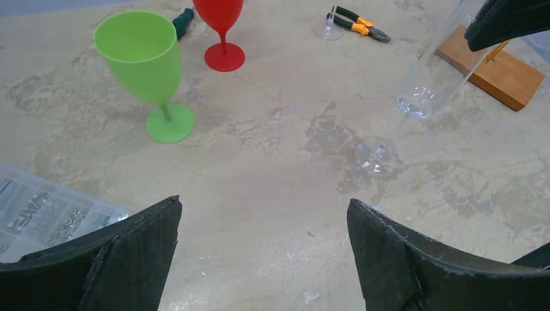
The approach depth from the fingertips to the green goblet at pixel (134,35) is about 25.0 centimeters.
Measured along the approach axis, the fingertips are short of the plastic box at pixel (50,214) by 8.9 centimeters.
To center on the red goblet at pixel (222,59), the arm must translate left.
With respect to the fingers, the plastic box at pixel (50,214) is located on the left.
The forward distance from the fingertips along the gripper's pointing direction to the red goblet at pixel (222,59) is 39.7 centimeters.
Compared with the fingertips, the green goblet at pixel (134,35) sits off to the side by 16.5 centimeters left.
